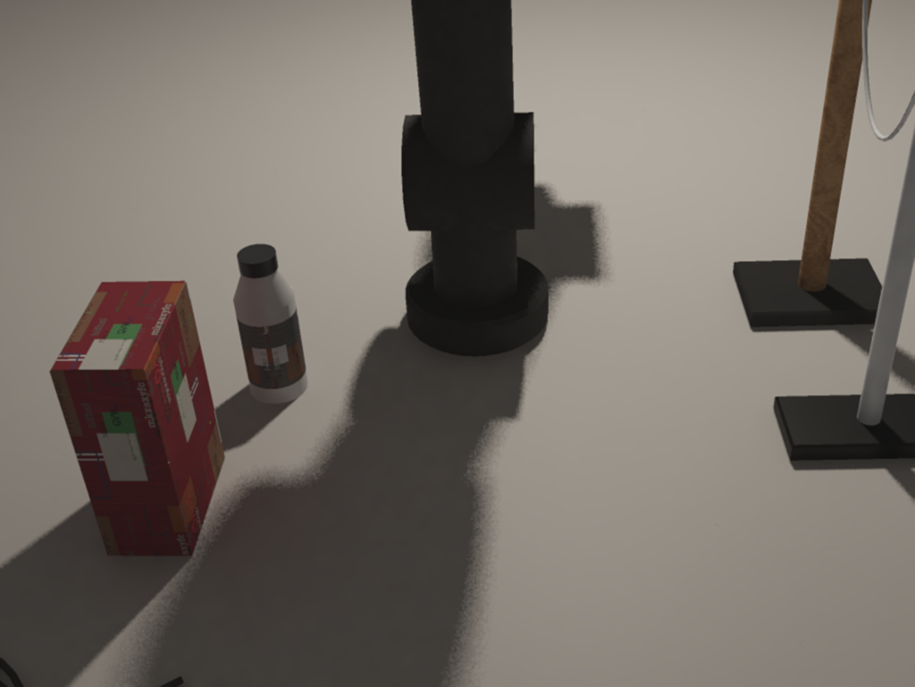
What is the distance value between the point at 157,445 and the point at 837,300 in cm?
58.5

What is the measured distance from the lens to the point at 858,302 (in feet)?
3.187

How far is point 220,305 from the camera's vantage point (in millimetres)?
1045

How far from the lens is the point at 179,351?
758 mm

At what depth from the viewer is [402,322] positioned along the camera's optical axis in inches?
39.68

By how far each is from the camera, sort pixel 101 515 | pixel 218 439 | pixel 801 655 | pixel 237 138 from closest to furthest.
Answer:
pixel 801 655 → pixel 101 515 → pixel 218 439 → pixel 237 138

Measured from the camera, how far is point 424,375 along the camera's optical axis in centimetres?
94.2

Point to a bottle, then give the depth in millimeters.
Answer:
(269,327), 878 millimeters

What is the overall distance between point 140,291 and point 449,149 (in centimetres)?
26.0

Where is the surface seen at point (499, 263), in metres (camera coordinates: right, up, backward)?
(0.035, 0.066, -0.942)

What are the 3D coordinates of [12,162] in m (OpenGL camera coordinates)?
(-0.517, 0.210, -1.321)

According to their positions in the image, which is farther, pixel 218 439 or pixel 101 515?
pixel 218 439

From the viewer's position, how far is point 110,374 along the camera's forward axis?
0.695 metres

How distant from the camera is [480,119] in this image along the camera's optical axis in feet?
2.799

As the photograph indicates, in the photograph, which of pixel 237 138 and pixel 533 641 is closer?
pixel 533 641

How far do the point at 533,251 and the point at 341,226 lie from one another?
0.202 metres

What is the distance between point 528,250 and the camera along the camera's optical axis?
109.9cm

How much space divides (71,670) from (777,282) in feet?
2.148
